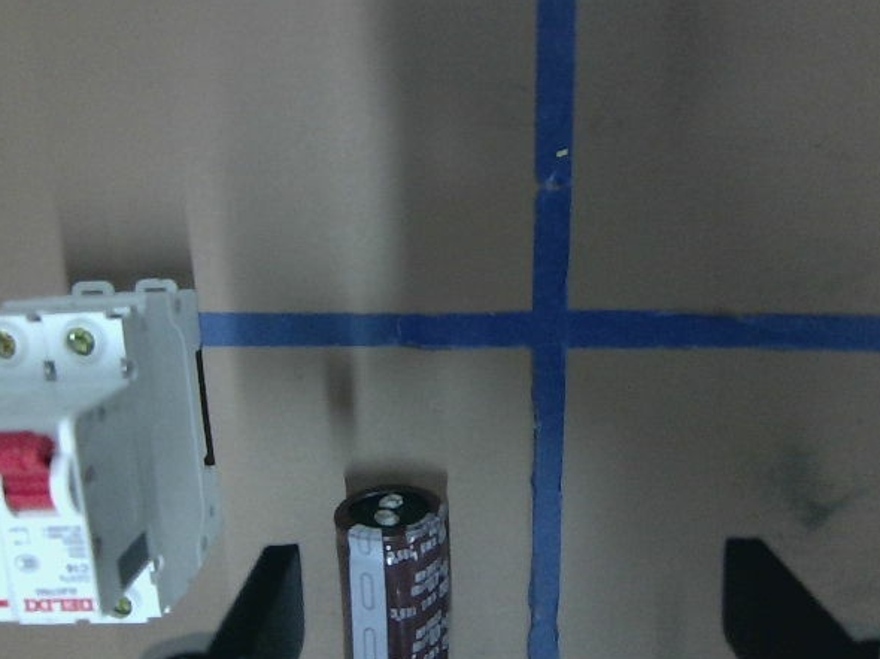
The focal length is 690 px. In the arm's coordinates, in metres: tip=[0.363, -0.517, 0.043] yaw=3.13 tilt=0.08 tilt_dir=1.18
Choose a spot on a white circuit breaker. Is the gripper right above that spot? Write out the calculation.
White circuit breaker: pixel (96, 501)
Going straight down, the gripper lands at: (499, 476)
Offset right in the picture ≈ -0.085 m
Offset up in the picture ≈ 0.021 m, ignoring height (the point only appears below the landing spot because of the viewpoint)
Picture right, in the arm's axes = (cos(yaw), sin(yaw)) = (cos(3.13), sin(3.13)) = (-1.000, 0.012)
Picture up, in the arm's axes = (-sin(yaw), cos(yaw)) = (-0.012, -1.000)
Move = offset right × picture right + offset up × picture up = -0.085 × (-1.000, 0.012) + 0.021 × (-0.012, -1.000) = (0.085, -0.022) m
Goal = tip + move = (0.363, -0.517) + (0.085, -0.022) = (0.448, -0.539) m
Length of the move = √(0.085² + (-0.022)²) = 0.088 m
Lined up (within 0.02 m)? 0.088 ≥ 0.02, so no
